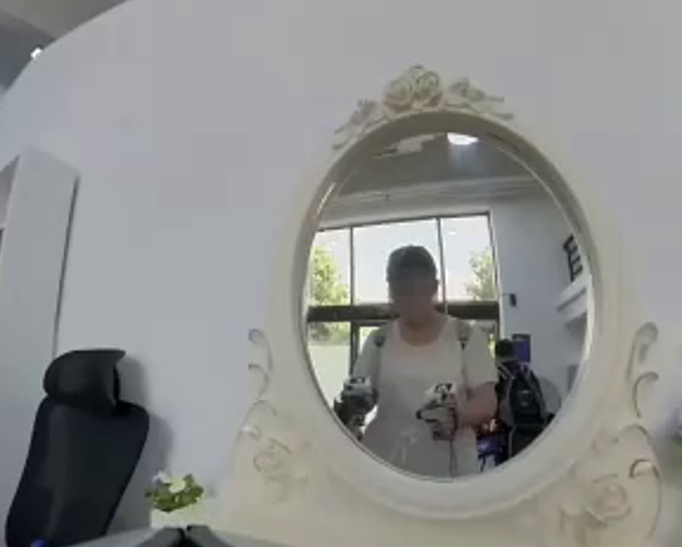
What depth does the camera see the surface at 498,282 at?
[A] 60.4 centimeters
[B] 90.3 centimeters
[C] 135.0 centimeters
A
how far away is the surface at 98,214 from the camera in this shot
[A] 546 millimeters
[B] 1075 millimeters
B
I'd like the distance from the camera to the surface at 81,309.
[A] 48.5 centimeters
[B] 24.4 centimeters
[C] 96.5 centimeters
C
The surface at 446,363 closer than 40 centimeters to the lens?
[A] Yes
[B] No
B
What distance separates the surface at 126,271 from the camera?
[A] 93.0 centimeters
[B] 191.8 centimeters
A
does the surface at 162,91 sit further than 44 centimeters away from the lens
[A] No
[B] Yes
B
